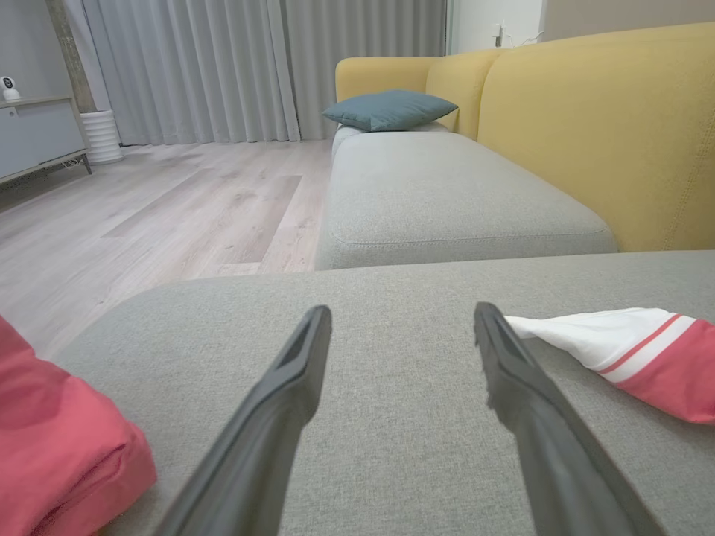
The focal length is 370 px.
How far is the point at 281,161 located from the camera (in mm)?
2810

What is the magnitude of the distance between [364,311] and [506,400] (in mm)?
285

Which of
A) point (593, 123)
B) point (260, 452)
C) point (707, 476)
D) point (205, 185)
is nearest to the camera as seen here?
point (260, 452)

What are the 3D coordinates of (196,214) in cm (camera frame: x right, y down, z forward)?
(-75.4, -24.9, 182.0)

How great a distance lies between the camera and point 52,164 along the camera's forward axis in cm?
236.1

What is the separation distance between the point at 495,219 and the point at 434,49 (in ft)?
10.943

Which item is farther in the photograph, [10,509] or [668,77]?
[668,77]

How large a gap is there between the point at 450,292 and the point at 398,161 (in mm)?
717

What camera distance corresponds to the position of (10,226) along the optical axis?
181.3cm

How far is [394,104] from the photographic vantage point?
1.666 m

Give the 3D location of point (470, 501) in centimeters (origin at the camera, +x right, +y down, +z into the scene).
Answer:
(6.3, 13.1, 19.0)

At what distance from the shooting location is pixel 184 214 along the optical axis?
5.993 feet

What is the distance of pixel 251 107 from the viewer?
3541mm

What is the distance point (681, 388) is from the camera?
0.202m

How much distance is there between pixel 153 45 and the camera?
3.334 m

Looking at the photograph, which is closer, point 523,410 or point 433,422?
point 523,410

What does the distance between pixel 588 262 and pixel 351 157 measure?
0.843 meters

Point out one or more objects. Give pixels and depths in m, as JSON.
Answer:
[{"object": "yellow backrest", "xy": [669, 134], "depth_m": 0.544}, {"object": "low grey sideboard", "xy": [7, 142], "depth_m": 2.043}, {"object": "teal cushion", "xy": [389, 110], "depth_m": 1.616}]
